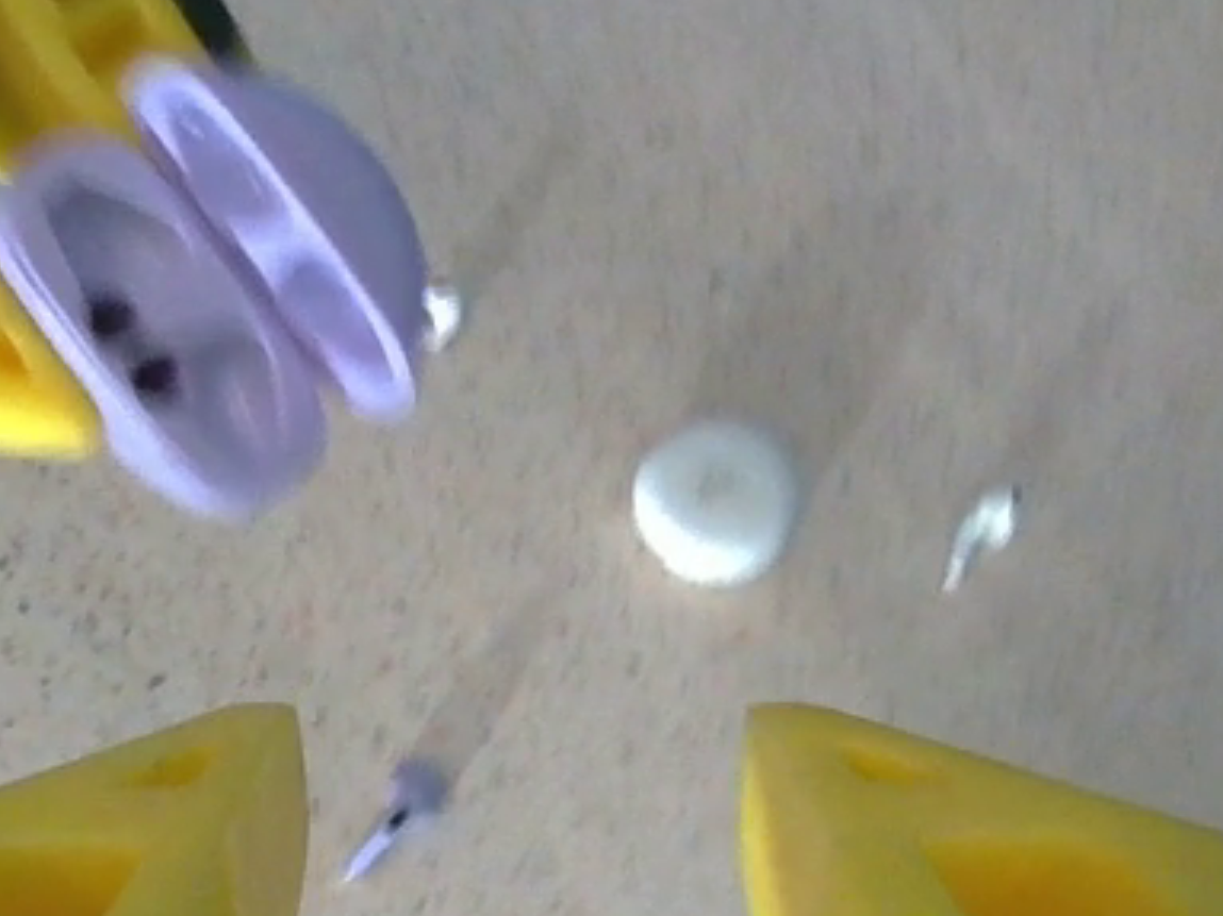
Input: To slide the white earbud at [978, 531] toward the centre of the photo, which side of it should you push on, left or right?
Options: right | left
Output: right
Input: If a caption for this image read 'the white round disc is on the right, the white earbud at [978, 531] is on the left', would the caption contain an error?
Options: yes | no
Output: yes
Input: Pushing the lavender earbud at [397, 815] away from the white round disc: left or right, camera view?
Options: left | right
Output: left
